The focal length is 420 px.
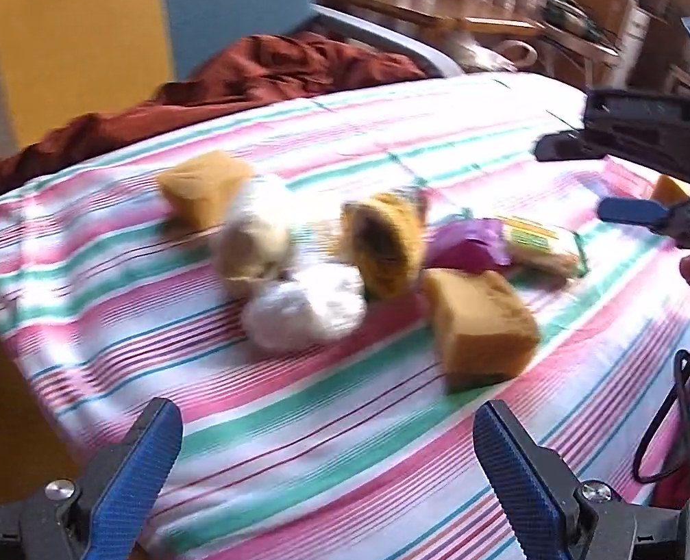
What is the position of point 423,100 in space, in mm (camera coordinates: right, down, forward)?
(106, -237, 516)

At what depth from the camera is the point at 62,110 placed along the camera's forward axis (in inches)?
27.32

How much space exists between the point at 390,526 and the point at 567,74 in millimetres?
2142

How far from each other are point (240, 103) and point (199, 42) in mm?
491

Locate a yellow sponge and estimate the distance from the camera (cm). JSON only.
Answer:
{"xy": [479, 327], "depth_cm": 21.8}

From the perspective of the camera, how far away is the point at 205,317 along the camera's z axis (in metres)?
0.25

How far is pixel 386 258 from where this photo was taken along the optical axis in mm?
259

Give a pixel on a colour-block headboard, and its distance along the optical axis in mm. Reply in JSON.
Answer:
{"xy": [68, 12], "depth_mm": 587}

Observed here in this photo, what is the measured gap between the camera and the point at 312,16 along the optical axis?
35.52 inches

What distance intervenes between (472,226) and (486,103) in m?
0.36

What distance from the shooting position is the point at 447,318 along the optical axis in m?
0.23

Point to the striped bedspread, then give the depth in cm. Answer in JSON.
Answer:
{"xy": [329, 526], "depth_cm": 17.3}

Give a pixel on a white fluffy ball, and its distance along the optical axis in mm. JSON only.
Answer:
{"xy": [304, 311], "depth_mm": 227}

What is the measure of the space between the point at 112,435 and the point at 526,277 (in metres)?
0.30

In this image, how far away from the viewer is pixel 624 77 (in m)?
1.80

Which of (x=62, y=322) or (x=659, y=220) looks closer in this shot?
(x=659, y=220)

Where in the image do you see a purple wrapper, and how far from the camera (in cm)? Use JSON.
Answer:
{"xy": [466, 238], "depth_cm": 26.7}

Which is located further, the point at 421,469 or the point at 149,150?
the point at 149,150

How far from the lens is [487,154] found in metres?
0.43

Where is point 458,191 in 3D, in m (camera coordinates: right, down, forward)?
(0.106, -0.083, 0.378)

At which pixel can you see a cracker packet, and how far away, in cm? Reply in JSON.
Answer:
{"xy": [542, 246], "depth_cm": 30.0}

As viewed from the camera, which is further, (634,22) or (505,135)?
(634,22)

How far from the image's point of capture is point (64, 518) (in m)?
0.06
